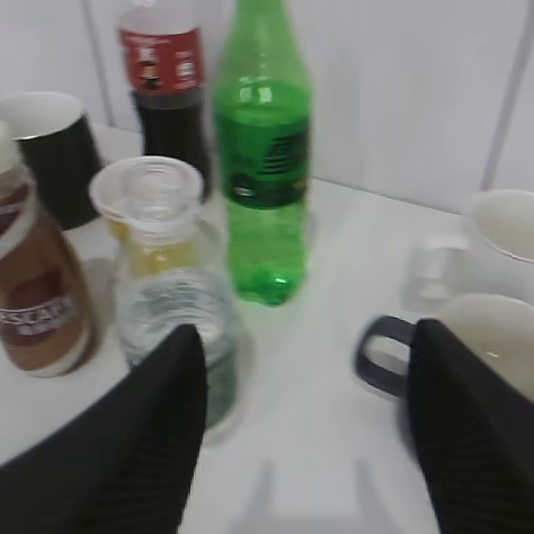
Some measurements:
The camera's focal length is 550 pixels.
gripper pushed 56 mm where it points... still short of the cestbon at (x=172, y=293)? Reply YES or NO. YES.
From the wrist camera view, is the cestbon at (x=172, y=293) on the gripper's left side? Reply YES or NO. YES.
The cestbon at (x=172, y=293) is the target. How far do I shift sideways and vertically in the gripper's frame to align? 57 mm to the left, then 43 mm down.
